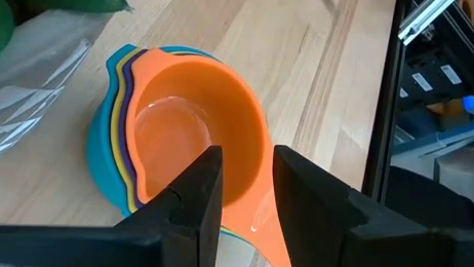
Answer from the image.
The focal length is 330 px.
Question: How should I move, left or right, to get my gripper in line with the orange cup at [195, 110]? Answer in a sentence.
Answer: For the orange cup at [195, 110], it's left.

